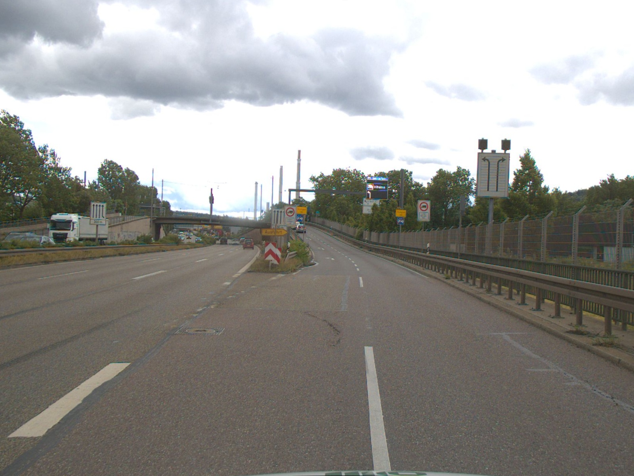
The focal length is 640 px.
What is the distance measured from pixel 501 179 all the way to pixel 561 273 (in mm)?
10785

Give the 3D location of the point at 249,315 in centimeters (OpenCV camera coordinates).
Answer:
(-135, 148, 1283)

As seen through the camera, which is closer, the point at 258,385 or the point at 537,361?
the point at 258,385

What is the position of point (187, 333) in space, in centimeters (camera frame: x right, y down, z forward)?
(-204, 143, 1020)

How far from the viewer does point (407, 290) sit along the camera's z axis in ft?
67.1

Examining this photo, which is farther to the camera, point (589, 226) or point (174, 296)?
point (174, 296)

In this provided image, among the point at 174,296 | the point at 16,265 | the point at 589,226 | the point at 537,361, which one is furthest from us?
the point at 16,265

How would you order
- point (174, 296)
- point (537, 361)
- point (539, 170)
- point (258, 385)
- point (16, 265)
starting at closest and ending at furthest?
point (258, 385) < point (537, 361) < point (174, 296) < point (539, 170) < point (16, 265)

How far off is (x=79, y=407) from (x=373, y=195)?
215 feet

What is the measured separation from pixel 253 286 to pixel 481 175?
10.5 metres

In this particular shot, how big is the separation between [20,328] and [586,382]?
8769 mm

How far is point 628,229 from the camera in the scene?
1189 centimetres

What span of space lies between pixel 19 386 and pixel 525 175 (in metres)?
24.3

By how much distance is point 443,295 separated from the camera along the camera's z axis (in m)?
18.7

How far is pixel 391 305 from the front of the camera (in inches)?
609

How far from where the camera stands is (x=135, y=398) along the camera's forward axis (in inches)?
241

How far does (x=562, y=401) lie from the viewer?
6066mm

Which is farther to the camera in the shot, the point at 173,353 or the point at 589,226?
the point at 589,226

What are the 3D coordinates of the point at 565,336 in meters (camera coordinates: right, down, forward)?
(4.11, 1.56, 10.43)

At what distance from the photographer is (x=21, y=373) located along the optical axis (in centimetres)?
722

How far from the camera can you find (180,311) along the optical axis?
13.5m

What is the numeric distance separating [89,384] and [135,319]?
543cm

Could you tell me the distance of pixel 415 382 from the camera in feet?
22.6
